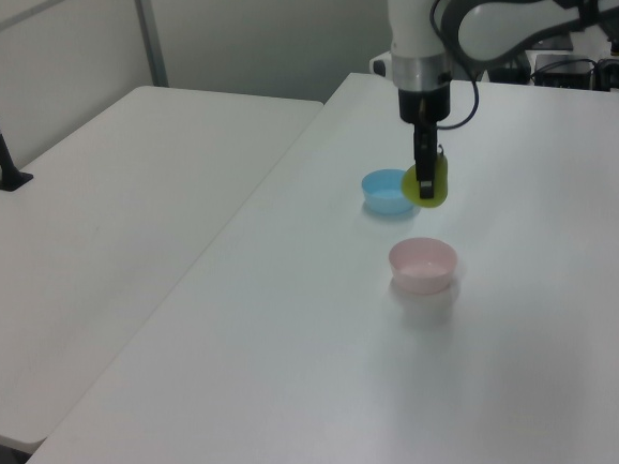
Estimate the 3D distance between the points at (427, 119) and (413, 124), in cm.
2.2
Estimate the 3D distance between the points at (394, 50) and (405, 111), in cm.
9.0
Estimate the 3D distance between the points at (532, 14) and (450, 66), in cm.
16.9
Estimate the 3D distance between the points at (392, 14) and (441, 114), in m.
0.16
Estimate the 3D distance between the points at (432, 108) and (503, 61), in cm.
15.5
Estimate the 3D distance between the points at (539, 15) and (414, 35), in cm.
17.2
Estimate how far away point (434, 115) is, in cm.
93.4
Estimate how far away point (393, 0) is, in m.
0.85
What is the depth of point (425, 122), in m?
0.94
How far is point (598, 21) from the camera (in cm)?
74.7
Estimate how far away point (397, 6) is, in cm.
85.3
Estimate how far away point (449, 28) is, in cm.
77.9
